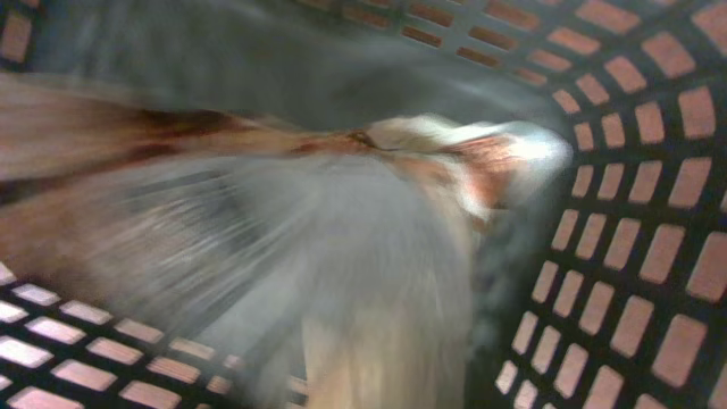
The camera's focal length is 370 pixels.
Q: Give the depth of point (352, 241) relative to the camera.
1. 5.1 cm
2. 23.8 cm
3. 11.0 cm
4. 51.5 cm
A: 2.
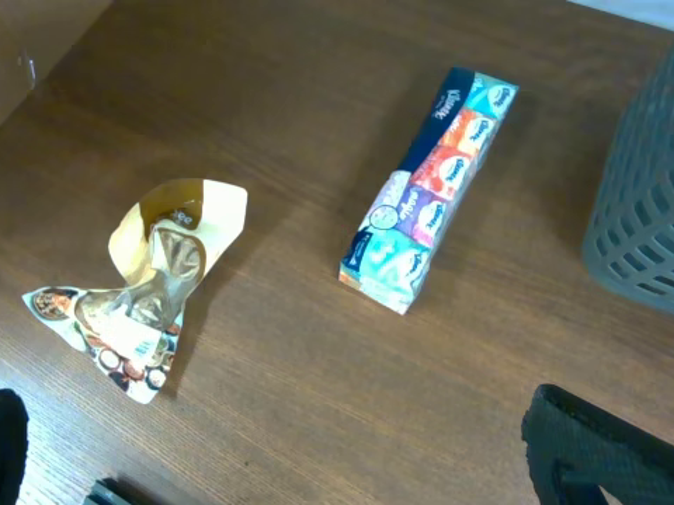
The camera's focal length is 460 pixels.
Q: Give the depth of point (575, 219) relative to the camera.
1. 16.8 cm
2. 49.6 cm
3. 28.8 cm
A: 2.
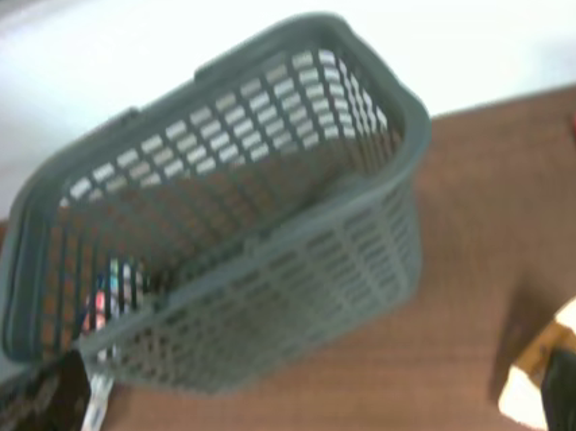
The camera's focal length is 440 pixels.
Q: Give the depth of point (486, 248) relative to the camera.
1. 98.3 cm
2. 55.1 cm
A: 2.
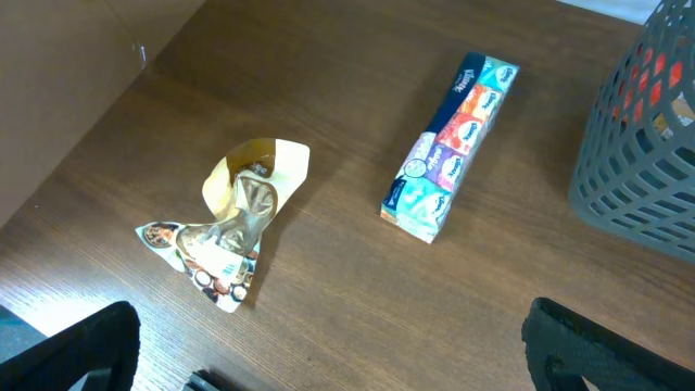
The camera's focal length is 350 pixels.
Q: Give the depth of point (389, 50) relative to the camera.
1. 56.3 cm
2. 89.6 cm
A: 1.
